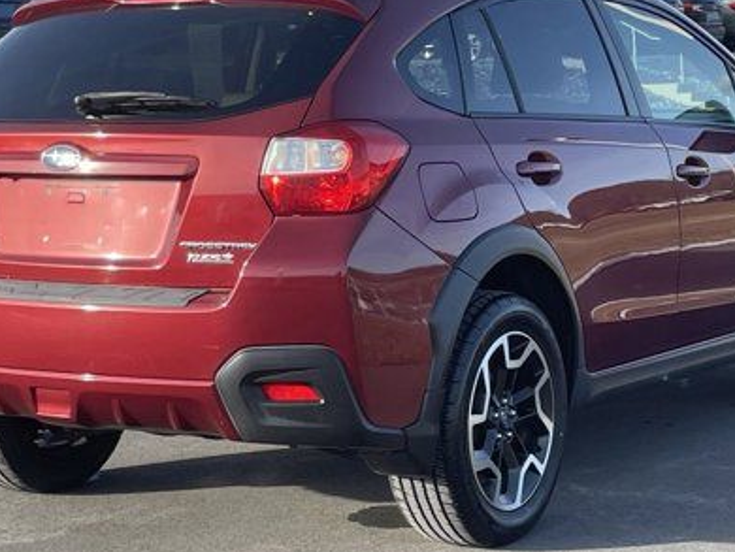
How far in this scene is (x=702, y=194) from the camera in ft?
21.6

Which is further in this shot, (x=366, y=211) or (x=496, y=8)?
(x=496, y=8)

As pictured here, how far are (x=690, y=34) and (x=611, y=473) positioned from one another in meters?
1.78

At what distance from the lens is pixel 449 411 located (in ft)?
17.0

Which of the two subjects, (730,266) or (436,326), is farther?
(730,266)

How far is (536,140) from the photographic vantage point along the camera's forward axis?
5680 mm

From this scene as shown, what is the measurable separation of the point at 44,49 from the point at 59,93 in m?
0.24

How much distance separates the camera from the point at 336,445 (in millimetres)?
4992

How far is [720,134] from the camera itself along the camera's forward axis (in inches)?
270

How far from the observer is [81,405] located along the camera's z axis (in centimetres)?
510

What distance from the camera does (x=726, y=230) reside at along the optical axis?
676 cm

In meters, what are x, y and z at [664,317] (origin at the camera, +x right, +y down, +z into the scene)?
(1.03, 0.14, 6.39)

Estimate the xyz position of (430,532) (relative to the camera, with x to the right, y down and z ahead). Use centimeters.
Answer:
(19, 76, 544)

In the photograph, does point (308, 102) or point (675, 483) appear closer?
point (308, 102)

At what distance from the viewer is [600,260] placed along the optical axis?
19.5 feet

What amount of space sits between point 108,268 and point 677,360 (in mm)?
2335

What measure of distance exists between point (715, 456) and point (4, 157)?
284 centimetres

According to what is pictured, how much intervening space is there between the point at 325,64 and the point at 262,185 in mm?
434

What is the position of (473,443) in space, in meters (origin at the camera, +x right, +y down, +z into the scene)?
(0.31, 0.49, 5.40)

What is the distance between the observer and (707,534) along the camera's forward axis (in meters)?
5.55

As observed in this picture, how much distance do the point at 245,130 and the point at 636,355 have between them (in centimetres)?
190
